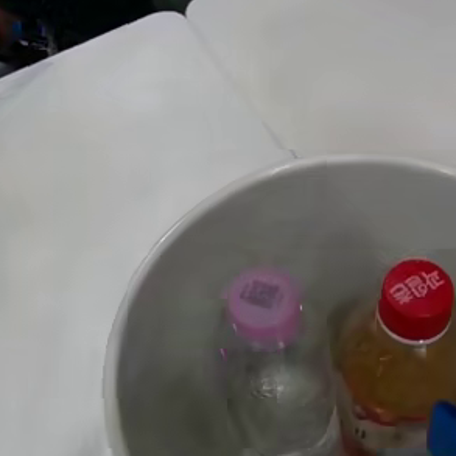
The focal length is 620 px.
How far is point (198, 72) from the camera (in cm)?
69.0
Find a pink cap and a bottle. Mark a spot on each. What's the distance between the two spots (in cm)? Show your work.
Pink cap: pixel (265, 305), depth ≈ 27.4 cm
Bottle: pixel (389, 368), depth ≈ 29.5 cm
Offset in the image plane ≈ 7.0 cm
Depth offset = 29.5 − 27.4 = 2.1 cm
Distance = √(offset in the image plane² + depth offset²) = √(7.0² + 2.1²) = 7.3 cm
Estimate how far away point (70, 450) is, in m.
0.481
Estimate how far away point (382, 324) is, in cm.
28.7
